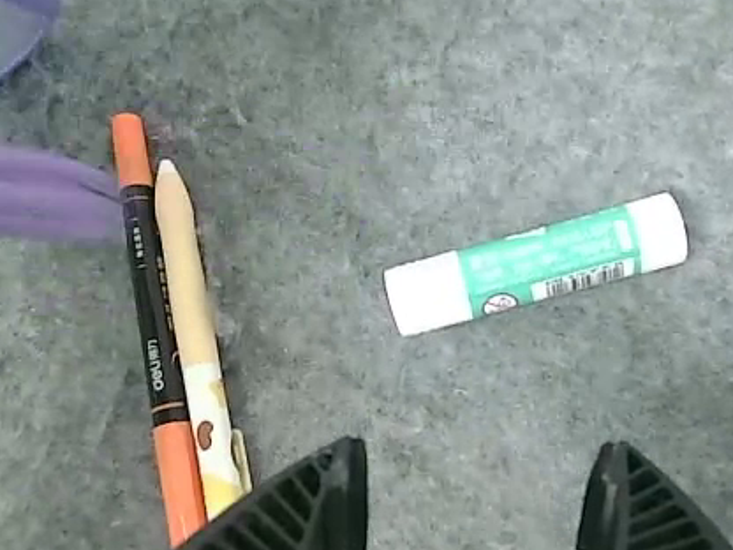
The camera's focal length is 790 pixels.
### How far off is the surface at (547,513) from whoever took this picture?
Its depth is about 21.3 centimetres.

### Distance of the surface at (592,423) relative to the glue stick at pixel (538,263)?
Just about 4.8 centimetres.

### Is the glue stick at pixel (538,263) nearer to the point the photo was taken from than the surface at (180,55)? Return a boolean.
true

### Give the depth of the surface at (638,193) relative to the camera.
That's 23.4 centimetres.

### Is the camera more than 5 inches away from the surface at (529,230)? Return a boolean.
true

